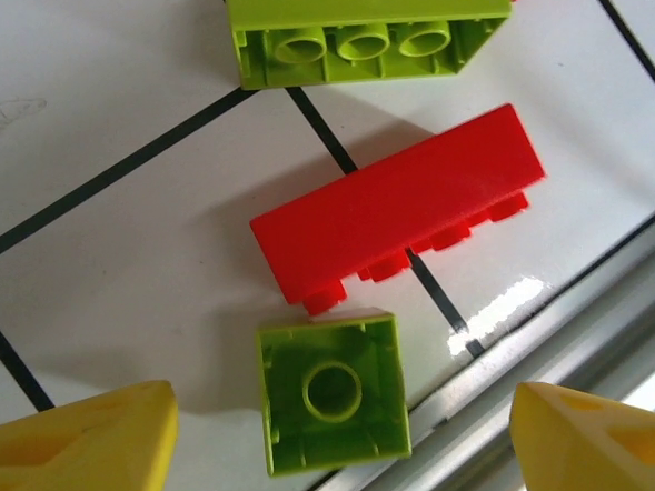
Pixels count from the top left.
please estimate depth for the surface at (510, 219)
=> Depth: 0.126 meters.
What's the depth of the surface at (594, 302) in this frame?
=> It's 0.127 meters away.
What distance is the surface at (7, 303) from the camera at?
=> Its depth is about 0.111 meters.
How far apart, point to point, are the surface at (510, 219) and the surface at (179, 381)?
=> About 0.102 meters apart.
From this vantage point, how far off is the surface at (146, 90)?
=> Maybe 0.118 meters.
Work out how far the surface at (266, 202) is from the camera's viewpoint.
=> That's 0.120 meters.
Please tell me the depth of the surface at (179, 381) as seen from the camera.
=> Maybe 0.114 meters.
